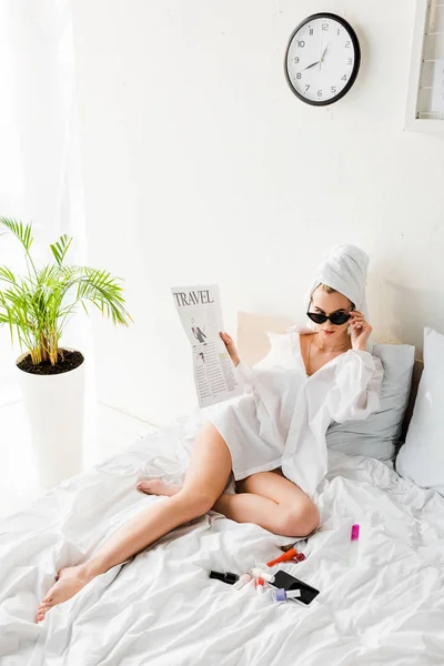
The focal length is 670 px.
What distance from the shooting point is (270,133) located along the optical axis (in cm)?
227

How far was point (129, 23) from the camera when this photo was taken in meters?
2.55

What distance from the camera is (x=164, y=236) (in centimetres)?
271

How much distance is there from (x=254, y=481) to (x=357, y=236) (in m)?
0.84

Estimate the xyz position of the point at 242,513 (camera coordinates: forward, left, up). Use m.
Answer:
(1.91, -0.06, -0.51)

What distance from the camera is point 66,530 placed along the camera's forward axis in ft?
5.84

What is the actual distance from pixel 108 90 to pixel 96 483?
161 centimetres

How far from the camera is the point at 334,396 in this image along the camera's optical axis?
203cm

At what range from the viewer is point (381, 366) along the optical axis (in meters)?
2.05

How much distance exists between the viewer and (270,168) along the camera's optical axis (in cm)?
230

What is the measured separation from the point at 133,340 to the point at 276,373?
101 centimetres

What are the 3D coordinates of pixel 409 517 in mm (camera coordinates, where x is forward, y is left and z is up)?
(1816, -506, -500)

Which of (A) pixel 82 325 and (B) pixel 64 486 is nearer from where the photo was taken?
(B) pixel 64 486

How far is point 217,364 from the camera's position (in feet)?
6.79

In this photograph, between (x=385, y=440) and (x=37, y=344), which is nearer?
(x=385, y=440)

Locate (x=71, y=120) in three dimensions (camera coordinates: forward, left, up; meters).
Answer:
(3.13, 0.70, 0.99)

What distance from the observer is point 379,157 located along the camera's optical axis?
204 cm

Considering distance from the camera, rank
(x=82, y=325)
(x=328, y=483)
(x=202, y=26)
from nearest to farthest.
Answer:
1. (x=328, y=483)
2. (x=202, y=26)
3. (x=82, y=325)

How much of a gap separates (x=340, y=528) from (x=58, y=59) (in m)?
2.39

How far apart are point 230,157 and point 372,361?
0.93 m

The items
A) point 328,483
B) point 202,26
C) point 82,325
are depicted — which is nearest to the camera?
point 328,483

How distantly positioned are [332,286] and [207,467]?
25.6 inches

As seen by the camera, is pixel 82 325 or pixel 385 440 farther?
pixel 82 325
